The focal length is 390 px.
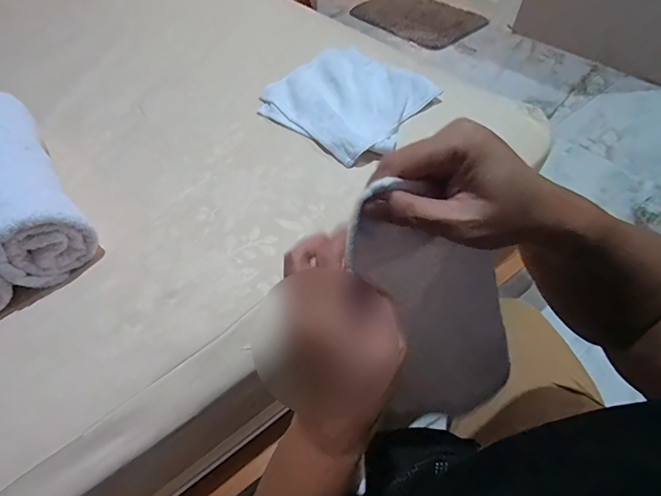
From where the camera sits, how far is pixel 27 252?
1.336 feet

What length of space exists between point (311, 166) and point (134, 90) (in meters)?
0.43

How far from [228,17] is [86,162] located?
64.7 cm

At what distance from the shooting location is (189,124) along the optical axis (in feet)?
2.03

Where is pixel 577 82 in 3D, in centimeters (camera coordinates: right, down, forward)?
(87.2, -59.0, 145.9)

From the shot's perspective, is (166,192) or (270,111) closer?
(166,192)

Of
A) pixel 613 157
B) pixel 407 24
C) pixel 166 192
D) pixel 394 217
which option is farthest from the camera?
pixel 407 24

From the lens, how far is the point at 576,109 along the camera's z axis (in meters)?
1.40

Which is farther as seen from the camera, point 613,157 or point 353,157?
point 613,157

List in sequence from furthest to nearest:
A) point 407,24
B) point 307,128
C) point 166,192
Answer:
point 407,24
point 307,128
point 166,192

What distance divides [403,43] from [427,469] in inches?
69.67

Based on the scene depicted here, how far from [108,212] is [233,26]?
2.354ft

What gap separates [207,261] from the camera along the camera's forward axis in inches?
18.41

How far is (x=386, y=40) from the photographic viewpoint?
1.78 meters

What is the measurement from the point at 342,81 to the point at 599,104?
120.5cm

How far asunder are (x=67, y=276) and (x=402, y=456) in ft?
1.43

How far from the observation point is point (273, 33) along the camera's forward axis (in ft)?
3.15

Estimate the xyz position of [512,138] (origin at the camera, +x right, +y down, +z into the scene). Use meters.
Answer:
(0.300, -0.183, 0.672)

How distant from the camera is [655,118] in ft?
4.44

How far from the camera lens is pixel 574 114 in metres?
1.38

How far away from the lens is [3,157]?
0.44m

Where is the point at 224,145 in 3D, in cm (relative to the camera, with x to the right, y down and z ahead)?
(-16.6, -16.0, 58.6)

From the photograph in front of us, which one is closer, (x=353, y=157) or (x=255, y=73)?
(x=353, y=157)
